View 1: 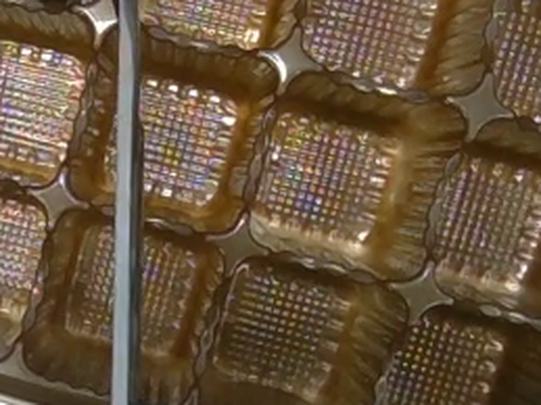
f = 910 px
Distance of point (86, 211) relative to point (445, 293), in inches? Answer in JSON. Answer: {"estimate_in": 3.9}
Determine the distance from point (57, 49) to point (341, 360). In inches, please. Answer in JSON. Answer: {"estimate_in": 4.5}
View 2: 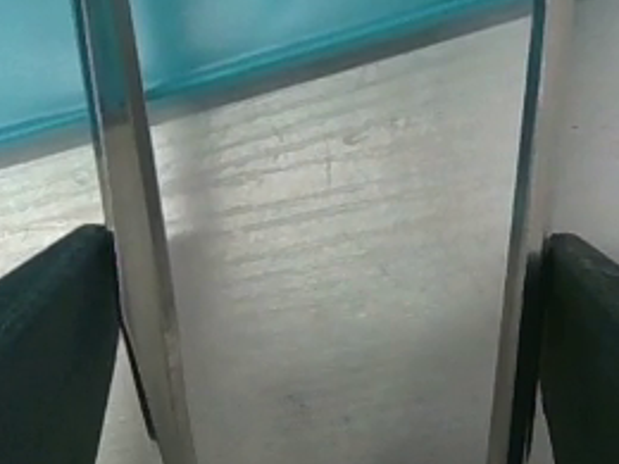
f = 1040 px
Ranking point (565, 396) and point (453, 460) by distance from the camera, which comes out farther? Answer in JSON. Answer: {"estimate": "point (453, 460)"}
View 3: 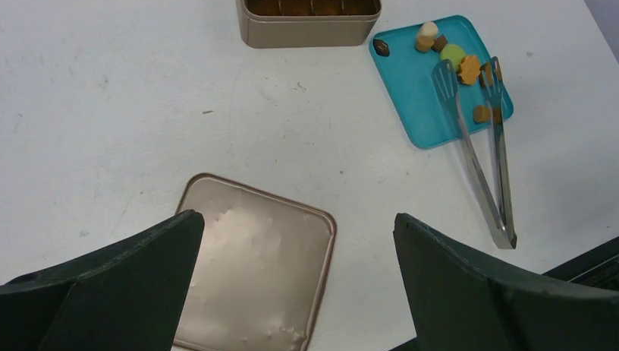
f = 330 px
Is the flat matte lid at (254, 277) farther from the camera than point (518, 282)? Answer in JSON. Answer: {"estimate": true}
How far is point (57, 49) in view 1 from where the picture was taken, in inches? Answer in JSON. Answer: {"estimate_in": 9.7}
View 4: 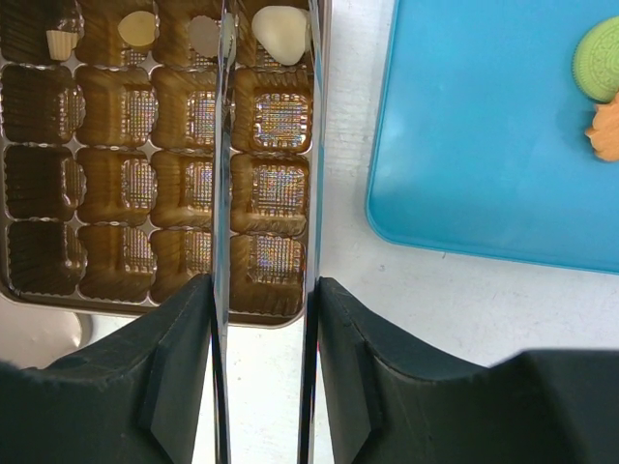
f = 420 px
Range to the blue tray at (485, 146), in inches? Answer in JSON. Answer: {"estimate_in": 10.1}
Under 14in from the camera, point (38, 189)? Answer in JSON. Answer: {"estimate": true}
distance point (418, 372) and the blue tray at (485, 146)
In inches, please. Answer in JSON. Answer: {"estimate_in": 8.7}
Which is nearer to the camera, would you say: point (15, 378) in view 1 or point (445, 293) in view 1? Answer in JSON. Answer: {"estimate": "point (15, 378) in view 1"}
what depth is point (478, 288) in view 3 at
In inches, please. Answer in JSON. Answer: {"estimate_in": 3.0}
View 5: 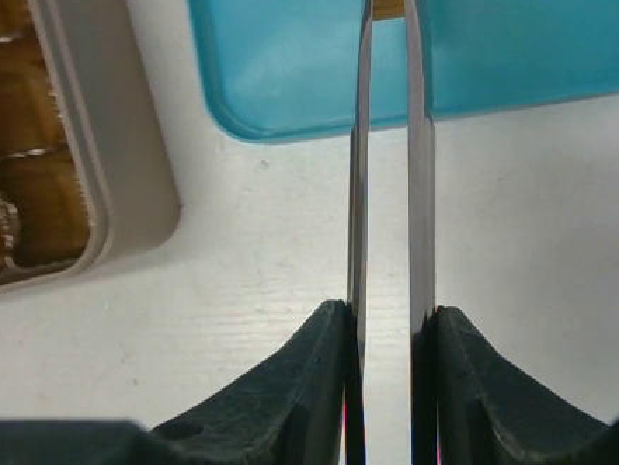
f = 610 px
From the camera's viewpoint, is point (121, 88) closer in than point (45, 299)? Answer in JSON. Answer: {"estimate": true}
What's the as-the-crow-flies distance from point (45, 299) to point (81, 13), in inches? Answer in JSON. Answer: {"estimate_in": 5.4}
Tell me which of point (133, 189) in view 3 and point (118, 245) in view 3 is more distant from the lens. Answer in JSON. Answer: {"estimate": "point (133, 189) in view 3"}
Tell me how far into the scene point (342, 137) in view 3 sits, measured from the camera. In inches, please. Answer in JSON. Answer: {"estimate_in": 17.3}
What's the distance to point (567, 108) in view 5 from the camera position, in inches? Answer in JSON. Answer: {"estimate_in": 9.1}
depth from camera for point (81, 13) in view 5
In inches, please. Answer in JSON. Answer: {"estimate_in": 9.4}
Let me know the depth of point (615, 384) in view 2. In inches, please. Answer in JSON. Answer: {"estimate_in": 4.3}
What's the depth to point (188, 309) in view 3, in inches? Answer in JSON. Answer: {"estimate_in": 13.8}
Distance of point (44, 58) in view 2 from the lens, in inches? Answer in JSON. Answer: {"estimate_in": 6.5}
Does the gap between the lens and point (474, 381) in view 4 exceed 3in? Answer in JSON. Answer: {"estimate": false}
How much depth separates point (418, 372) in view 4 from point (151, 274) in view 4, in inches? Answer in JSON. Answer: {"estimate_in": 7.6}
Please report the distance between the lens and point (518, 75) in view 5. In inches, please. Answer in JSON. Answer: {"estimate_in": 9.2}
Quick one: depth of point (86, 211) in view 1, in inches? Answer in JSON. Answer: {"estimate_in": 9.7}
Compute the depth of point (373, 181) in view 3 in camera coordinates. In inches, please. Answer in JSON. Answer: {"estimate_in": 17.1}
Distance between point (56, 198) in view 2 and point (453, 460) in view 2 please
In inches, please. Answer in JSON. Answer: {"estimate_in": 2.9}
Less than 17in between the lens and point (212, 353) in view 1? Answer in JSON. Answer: {"estimate": true}
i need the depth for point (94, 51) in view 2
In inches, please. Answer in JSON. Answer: {"estimate_in": 6.3}
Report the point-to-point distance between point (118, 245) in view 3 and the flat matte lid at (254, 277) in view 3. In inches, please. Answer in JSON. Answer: {"estimate_in": 11.3}
